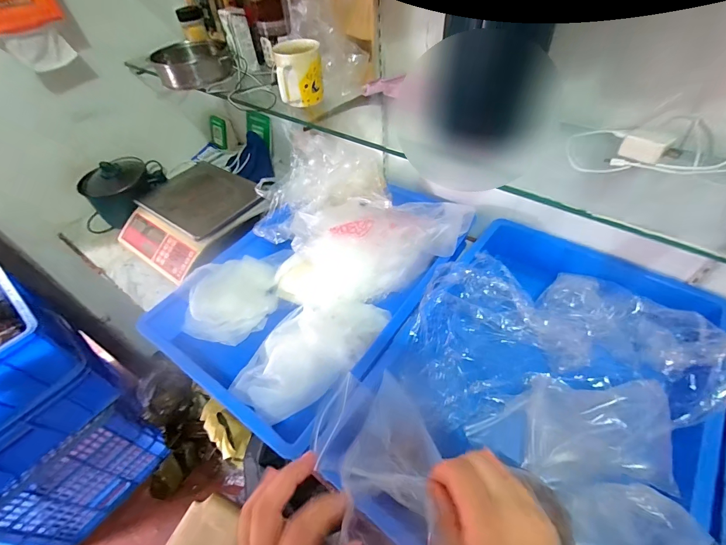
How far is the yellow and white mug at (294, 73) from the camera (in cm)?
64.3
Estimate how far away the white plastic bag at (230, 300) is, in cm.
72.1
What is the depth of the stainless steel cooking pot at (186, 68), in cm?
80.2
